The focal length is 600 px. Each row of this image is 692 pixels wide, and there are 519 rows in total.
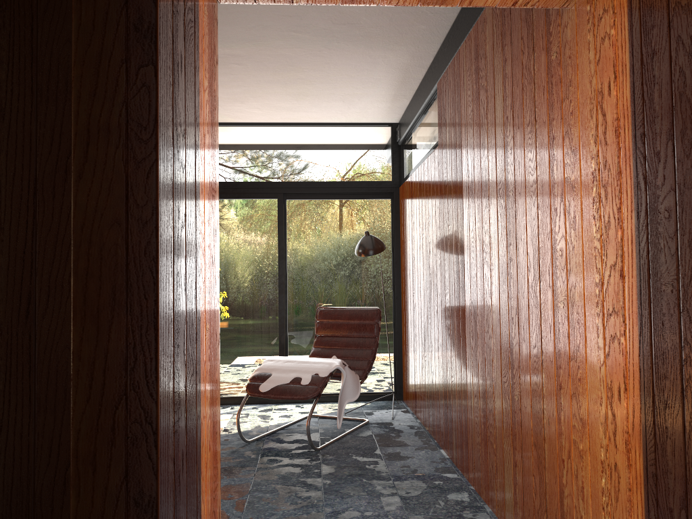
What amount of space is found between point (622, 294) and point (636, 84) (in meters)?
0.55

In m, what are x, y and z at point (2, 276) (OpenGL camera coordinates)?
(-0.94, -0.05, -1.63)

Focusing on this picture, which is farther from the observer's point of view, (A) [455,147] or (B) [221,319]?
(B) [221,319]

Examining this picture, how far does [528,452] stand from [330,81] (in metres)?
3.06

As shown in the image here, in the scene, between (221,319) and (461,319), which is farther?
(221,319)

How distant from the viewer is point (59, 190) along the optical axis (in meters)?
1.65

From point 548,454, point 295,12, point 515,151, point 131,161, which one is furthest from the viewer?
point 295,12

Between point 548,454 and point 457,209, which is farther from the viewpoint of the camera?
point 457,209

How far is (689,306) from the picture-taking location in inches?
52.6

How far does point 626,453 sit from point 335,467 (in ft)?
7.18

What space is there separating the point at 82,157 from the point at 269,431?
3552 mm

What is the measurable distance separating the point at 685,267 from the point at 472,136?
1.85 meters

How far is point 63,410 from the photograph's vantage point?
1.63m

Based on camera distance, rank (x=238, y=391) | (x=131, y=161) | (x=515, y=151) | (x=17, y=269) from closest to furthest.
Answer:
(x=131, y=161) < (x=17, y=269) < (x=515, y=151) < (x=238, y=391)

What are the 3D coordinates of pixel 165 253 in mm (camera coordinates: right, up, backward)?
(-340, 12, -1126)

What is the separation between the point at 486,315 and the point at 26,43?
2156mm

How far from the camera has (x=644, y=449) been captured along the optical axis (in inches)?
60.0

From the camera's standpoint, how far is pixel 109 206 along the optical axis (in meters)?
1.07

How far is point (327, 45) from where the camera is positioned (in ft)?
12.4

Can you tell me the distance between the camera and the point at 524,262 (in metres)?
2.36

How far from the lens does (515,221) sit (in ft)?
8.04

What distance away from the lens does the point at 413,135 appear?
501cm

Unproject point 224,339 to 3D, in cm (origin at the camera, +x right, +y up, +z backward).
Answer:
(-111, -73, -545)
